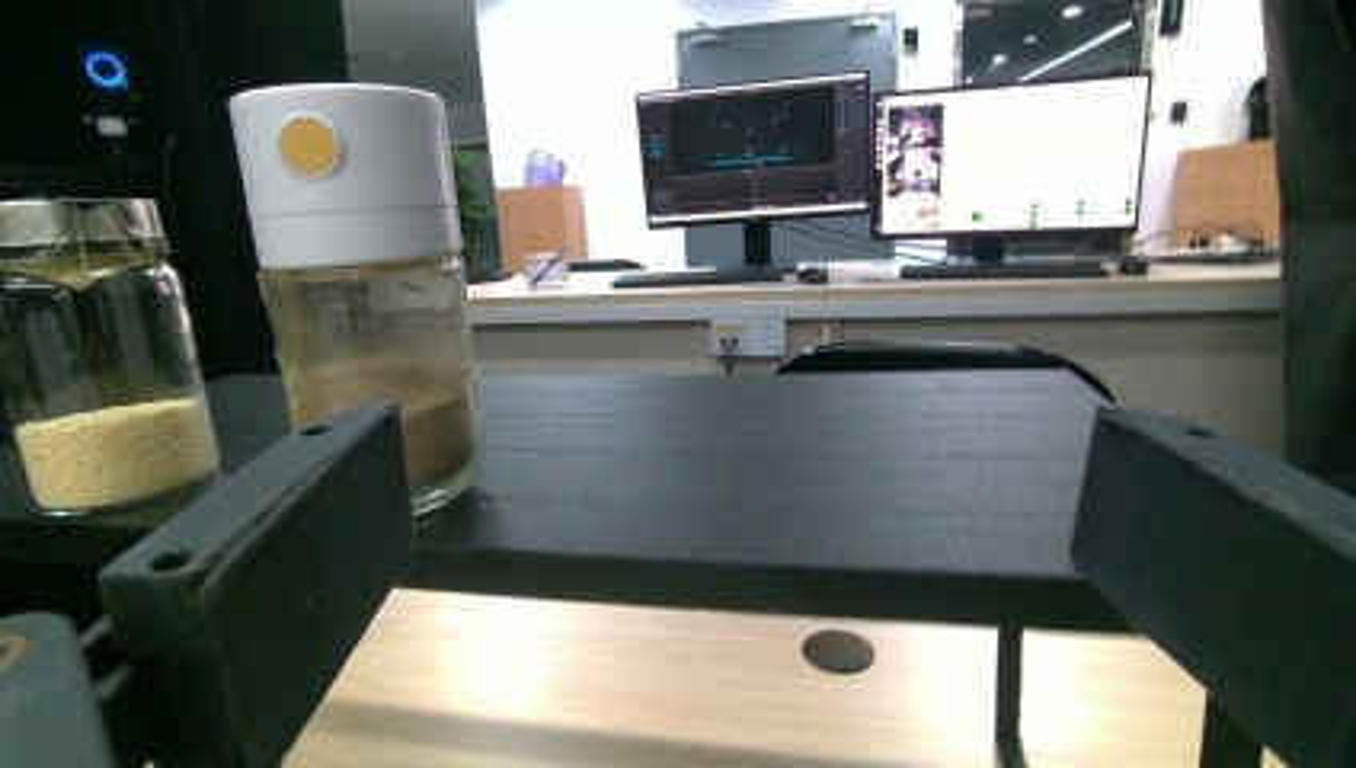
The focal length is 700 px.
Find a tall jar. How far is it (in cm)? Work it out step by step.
Position in the image: (100, 376)
Endpoints: (62, 200), (127, 506)
Apparent size = sqrt((127 - 62)^2 + (506 - 200)^2) = 313 px
Actual size: about 10.5 cm
Distance from the camera = focal length * actual size / apparent size = 700 * 10.5 / 313 = 23.5 cm
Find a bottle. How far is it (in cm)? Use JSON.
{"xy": [340, 142], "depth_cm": 18.5}
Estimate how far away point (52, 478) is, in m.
0.236
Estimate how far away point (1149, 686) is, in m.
0.432
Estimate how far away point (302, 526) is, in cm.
7.0
